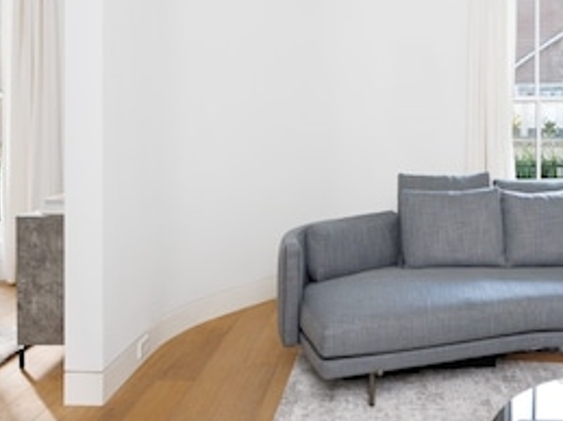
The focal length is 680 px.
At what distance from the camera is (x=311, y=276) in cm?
381

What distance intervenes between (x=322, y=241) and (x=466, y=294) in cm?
85

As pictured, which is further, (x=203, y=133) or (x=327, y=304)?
(x=203, y=133)

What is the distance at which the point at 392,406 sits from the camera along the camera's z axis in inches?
124

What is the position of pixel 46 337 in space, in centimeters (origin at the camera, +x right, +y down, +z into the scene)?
(-114, 61, 379)

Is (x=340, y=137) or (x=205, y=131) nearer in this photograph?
(x=205, y=131)

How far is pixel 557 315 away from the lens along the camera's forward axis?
3353 mm

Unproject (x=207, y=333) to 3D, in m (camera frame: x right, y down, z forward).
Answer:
(-0.41, 0.72, 4.40)

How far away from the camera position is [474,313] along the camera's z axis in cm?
330

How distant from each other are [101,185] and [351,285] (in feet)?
4.33

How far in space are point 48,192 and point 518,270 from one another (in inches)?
143

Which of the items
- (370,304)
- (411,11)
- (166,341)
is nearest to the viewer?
(370,304)

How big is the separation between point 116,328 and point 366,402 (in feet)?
4.16

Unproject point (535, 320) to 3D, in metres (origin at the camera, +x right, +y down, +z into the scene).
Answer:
(1.29, 0.55, 3.36)

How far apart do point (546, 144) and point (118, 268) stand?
3.67 metres

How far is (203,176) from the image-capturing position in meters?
4.54

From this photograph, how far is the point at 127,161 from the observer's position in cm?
362

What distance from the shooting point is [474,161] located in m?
5.27

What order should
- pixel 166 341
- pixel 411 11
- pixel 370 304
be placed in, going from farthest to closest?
pixel 411 11
pixel 166 341
pixel 370 304

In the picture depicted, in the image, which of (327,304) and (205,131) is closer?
(327,304)

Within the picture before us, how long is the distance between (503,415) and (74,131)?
2.25 metres

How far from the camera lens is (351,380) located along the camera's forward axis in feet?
11.5

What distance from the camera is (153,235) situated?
4.07 meters
